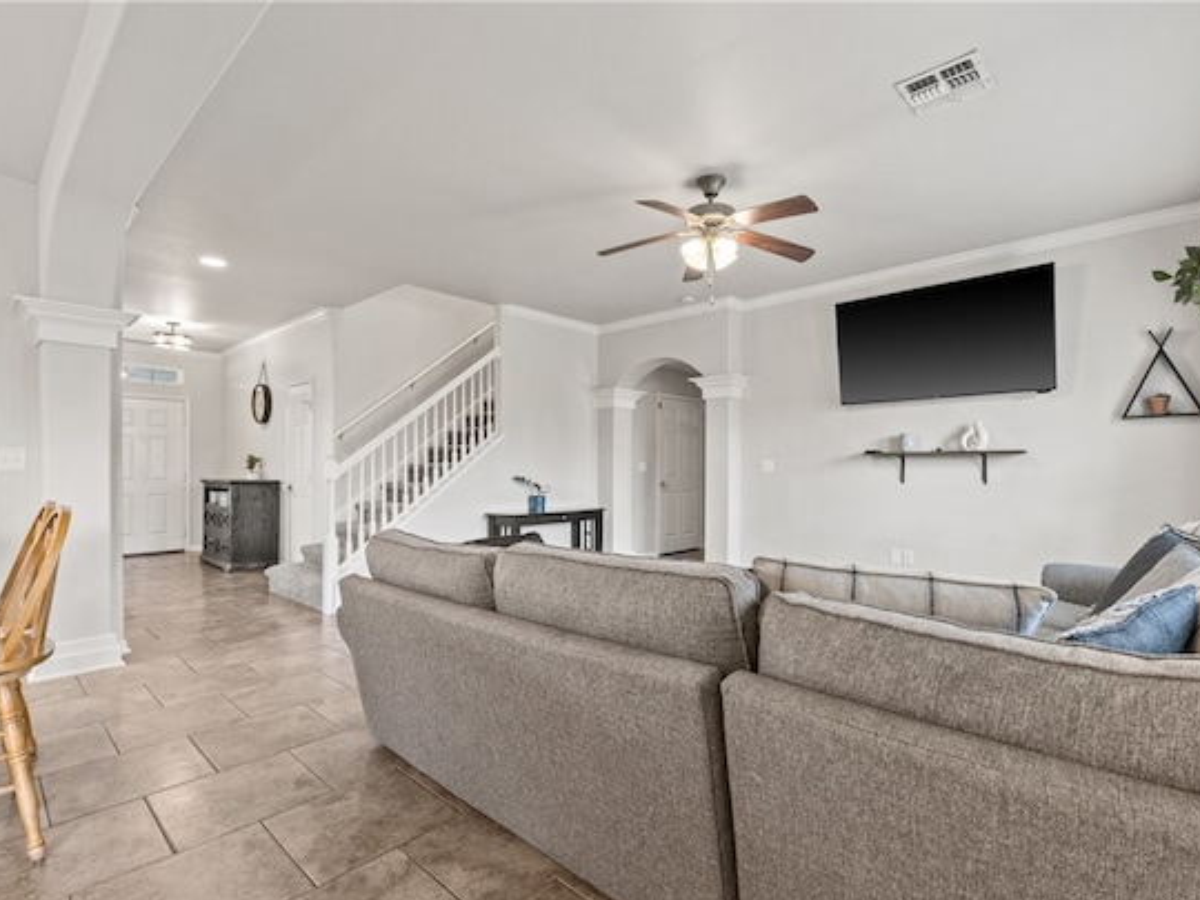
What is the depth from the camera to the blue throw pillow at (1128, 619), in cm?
114.3
